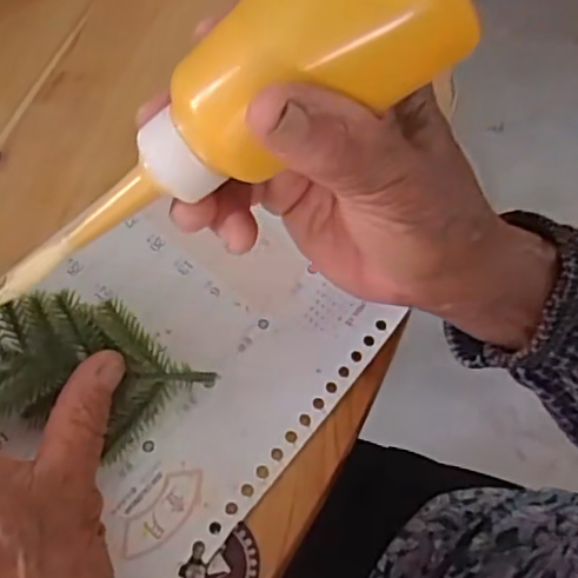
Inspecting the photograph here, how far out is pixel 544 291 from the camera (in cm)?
26.6

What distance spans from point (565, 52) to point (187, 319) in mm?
1320

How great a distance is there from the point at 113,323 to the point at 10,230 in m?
0.075

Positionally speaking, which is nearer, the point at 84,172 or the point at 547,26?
the point at 84,172

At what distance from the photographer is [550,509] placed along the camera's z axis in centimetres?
46.3

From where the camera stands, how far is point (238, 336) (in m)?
0.296

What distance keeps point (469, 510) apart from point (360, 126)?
338 mm

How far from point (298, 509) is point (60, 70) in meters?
0.249

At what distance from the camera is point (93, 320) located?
277 millimetres

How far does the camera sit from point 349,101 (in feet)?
0.619

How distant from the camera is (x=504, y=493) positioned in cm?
47.9

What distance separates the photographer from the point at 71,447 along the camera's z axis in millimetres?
246

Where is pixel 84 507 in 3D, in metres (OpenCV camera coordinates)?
(-0.067, 0.068, 0.235)

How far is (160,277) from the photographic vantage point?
30.4 cm

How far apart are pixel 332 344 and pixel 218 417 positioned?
2.17 inches

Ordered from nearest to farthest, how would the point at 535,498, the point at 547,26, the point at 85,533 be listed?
1. the point at 85,533
2. the point at 535,498
3. the point at 547,26

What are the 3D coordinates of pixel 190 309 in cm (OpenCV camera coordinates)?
(-4.3, 0.7, 30.0)

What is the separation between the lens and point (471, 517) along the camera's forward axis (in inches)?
18.19

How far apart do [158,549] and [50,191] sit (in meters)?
0.163

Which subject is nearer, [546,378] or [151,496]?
[151,496]

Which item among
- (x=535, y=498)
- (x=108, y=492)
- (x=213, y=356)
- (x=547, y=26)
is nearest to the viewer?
(x=108, y=492)

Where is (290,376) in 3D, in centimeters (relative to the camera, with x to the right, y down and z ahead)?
(-0.1, 3.3, 29.2)
